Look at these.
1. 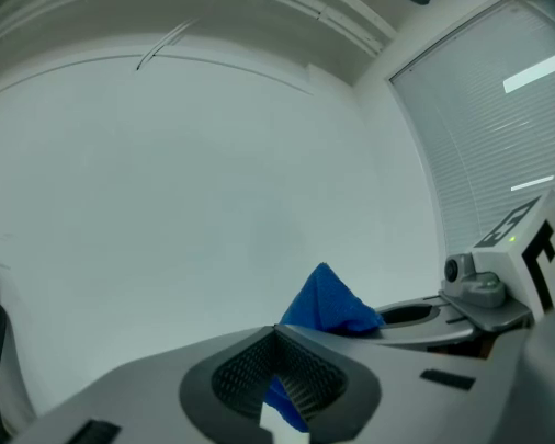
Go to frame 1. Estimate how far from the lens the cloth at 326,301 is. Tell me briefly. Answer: Approximately 0.100 meters.
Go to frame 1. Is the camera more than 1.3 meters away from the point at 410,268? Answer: no
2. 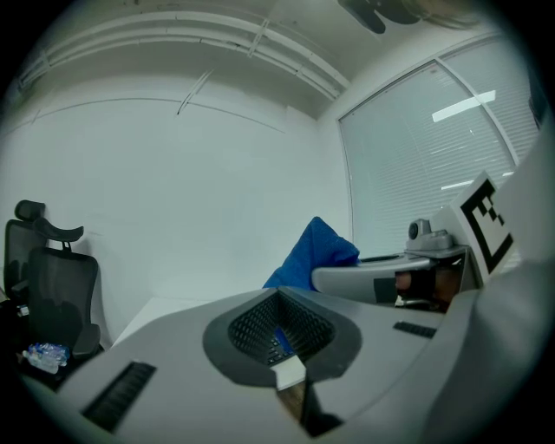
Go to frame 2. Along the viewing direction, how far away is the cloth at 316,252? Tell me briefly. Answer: It's 0.113 meters away.
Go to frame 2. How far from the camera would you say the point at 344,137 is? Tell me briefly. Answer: 1.022 meters from the camera.
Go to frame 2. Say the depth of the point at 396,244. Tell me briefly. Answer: 0.638 meters from the camera.
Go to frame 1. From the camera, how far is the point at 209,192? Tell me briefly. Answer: Depth: 0.484 meters.
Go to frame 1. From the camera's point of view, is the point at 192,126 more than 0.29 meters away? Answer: yes
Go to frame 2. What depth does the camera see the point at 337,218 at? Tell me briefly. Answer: Somewhere near 1.031 meters.
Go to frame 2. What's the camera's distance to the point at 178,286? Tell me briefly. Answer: Approximately 0.590 meters.
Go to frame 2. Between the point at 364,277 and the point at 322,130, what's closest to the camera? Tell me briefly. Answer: The point at 364,277 is in front.
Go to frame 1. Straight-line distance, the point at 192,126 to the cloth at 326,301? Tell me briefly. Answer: Looks like 0.660 meters.
